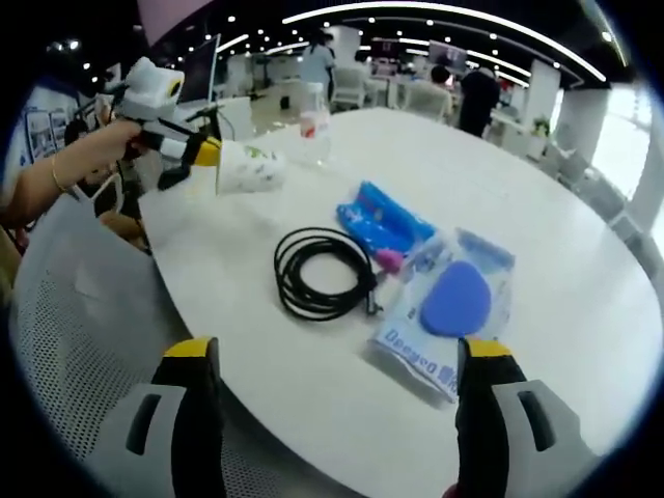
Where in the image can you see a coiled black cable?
(320,272)

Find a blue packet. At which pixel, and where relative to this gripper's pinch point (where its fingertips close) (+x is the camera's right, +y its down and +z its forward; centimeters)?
(382, 218), offset (5.0, -9.1, 16.3)

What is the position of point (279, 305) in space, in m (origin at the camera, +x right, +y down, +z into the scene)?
(-0.060, 0.063, 0.219)

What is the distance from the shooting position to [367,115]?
827mm

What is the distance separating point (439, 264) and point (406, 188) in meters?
0.19

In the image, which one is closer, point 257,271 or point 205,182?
point 257,271

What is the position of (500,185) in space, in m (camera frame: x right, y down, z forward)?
(0.430, -0.157, 0.444)

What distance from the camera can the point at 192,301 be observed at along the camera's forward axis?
212 millimetres

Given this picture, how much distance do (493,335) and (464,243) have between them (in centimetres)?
13.5

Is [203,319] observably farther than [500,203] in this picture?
No

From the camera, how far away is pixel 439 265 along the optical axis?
0.816 ft

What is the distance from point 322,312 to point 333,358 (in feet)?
0.15

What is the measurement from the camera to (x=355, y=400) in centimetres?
15.2

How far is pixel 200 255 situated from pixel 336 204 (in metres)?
0.22

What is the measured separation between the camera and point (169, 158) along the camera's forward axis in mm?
190

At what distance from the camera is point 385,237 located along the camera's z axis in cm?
27.4

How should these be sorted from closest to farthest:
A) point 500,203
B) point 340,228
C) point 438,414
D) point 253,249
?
1. point 438,414
2. point 253,249
3. point 340,228
4. point 500,203

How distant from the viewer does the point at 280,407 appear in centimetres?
14.5

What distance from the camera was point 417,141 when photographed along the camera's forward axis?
603 millimetres
